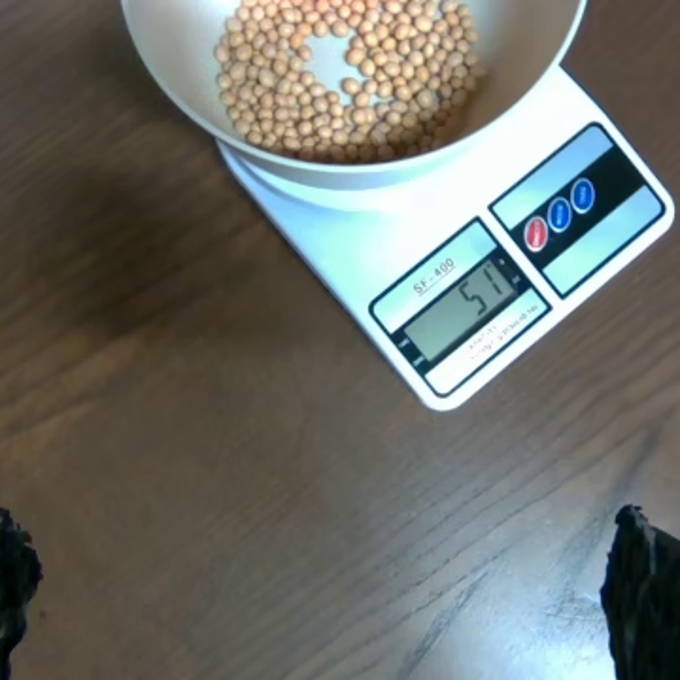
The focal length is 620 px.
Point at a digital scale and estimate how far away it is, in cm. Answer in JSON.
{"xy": [459, 255], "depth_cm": 28.6}
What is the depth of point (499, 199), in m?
0.288
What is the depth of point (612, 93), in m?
0.318
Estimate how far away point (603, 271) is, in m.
0.290
